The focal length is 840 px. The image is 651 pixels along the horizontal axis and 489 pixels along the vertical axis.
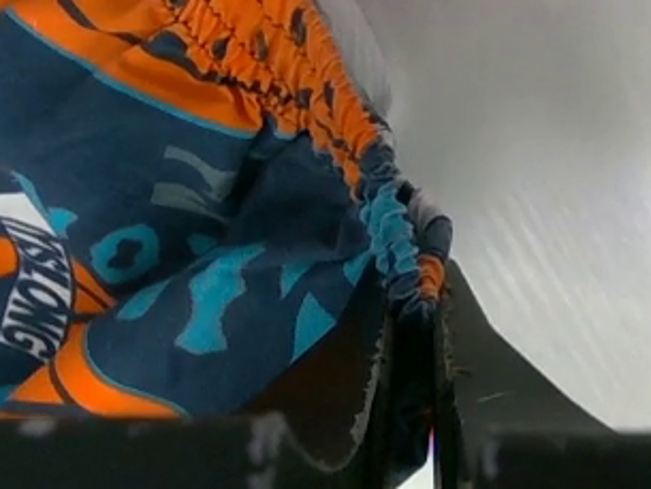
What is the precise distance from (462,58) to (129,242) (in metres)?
0.083

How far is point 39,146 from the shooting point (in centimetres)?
18.9

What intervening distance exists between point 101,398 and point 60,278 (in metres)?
0.046

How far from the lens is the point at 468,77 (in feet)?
0.567

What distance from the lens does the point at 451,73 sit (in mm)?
174

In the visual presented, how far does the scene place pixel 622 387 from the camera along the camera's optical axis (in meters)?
0.190

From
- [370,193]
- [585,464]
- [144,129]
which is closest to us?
[585,464]

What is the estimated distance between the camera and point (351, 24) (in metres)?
0.173

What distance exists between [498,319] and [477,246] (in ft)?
0.064

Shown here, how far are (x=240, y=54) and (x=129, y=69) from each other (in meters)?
0.027

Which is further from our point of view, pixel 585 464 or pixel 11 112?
pixel 11 112

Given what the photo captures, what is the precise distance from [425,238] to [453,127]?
0.167 ft

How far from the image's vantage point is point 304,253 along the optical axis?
15.8 centimetres

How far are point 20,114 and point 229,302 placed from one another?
7.0 centimetres

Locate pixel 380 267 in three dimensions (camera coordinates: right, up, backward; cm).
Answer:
(0.9, -0.4, -13.5)

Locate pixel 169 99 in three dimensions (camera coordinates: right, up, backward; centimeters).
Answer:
(-3.2, 3.0, -17.7)

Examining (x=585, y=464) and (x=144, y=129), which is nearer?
(x=585, y=464)

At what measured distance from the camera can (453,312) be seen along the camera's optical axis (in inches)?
4.93

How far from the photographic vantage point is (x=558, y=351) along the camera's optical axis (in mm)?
193

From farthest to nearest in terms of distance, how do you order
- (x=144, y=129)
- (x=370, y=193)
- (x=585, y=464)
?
(x=144, y=129) → (x=370, y=193) → (x=585, y=464)

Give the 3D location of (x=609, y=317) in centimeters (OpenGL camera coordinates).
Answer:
(6.4, -1.6, -18.4)

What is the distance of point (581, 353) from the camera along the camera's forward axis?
0.627ft

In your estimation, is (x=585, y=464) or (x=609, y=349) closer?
(x=585, y=464)
